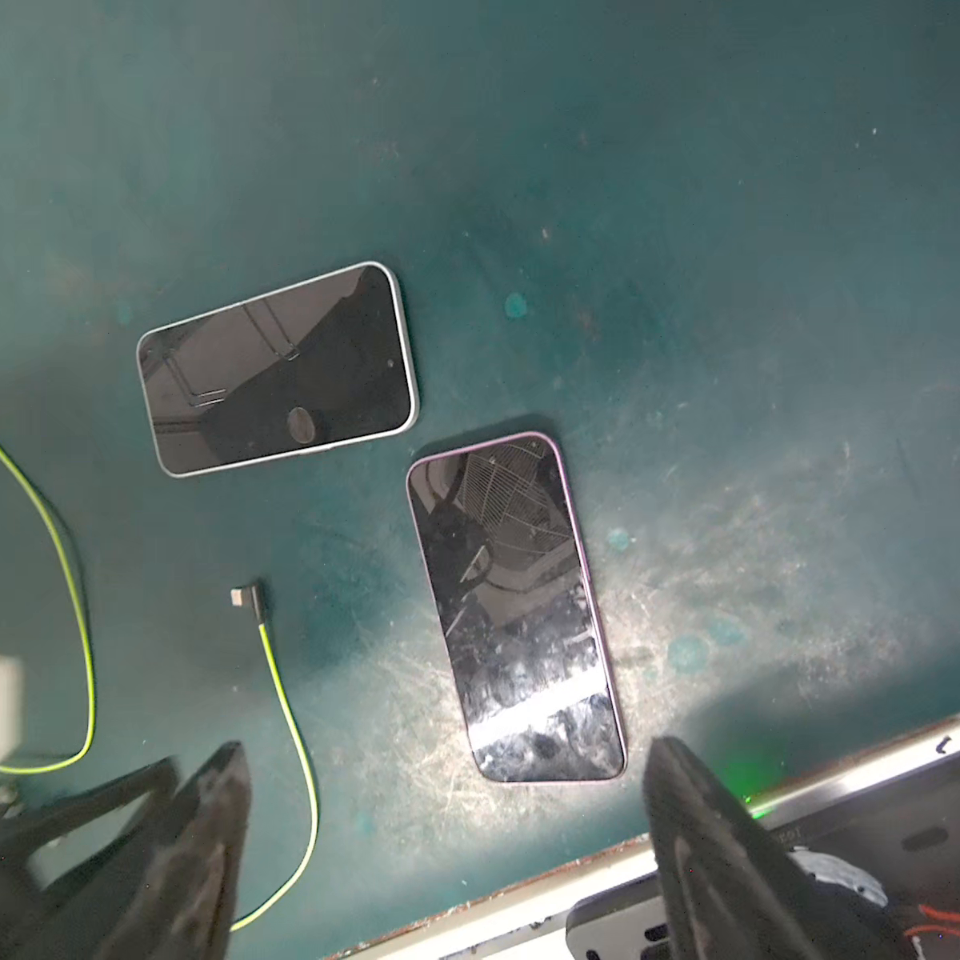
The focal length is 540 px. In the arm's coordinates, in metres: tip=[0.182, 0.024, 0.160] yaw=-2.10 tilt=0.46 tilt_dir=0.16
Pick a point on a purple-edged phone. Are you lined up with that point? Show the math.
Purple-edged phone: pixel (502, 548)
Where the gripper would land: (542, 556)
Gap right in the image ≈ -0.018 m
Gap up in the image ≈ 0.001 m
Image right, in the arm's axes = (cos(yaw), sin(yaw)) = (cos(-2.10), sin(-2.10)) = (-0.505, -0.863)
Image up, in the arm's axes = (-sin(yaw), cos(yaw)) = (0.863, -0.505)
Move = gap right × image right + gap up × image up = -0.018 × (-0.505, -0.863) + 0.001 × (0.863, -0.505) = (0.010, 0.015) m
New position = tip + move = (0.182, 0.024) + (0.010, 0.015) = (0.192, 0.039) m
Length of the move = √(0.010² + 0.015²) = 0.018 m
Lined up (within 0.02 m)? 0.018 < 0.02, so yes
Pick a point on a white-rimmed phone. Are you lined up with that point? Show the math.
White-rimmed phone: pixel (283, 374)
Where the gripper would land: (542, 556)
Gap right in the image ≈ -0.129 m
Gap up in the image ≈ 0.074 m
Image right, in the arm's axes = (cos(yaw), sin(yaw)) = (cos(-2.10), sin(-2.10)) = (-0.505, -0.863)
Image up, in the arm's axes = (-sin(yaw), cos(yaw)) = (0.863, -0.505)
Move = gap right × image right + gap up × image up = -0.129 × (-0.505, -0.863) + 0.074 × (0.863, -0.505) = (0.129, 0.074) m
New position = tip + move = (0.182, 0.024) + (0.129, 0.074) = (0.311, 0.098) m
Length of the move = √(0.129² + 0.074²) = 0.149 m
Lined up (within 0.02 m)? 0.149 ≥ 0.02, so no
